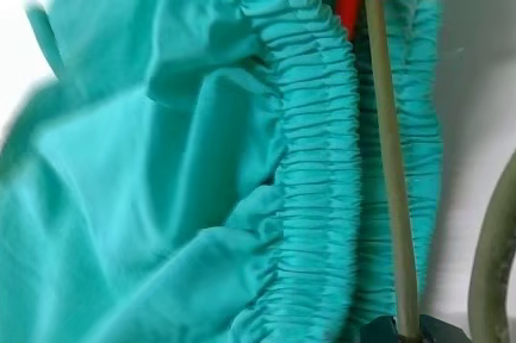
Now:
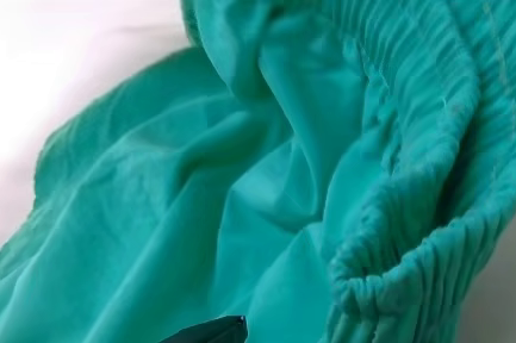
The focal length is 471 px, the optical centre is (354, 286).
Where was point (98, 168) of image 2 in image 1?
out of view
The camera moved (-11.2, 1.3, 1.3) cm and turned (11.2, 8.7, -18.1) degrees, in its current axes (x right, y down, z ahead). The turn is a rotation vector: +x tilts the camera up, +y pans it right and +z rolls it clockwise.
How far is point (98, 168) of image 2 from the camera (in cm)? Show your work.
Same point in image 1: out of view, so can't triangulate
Depth ~ 17.7 cm
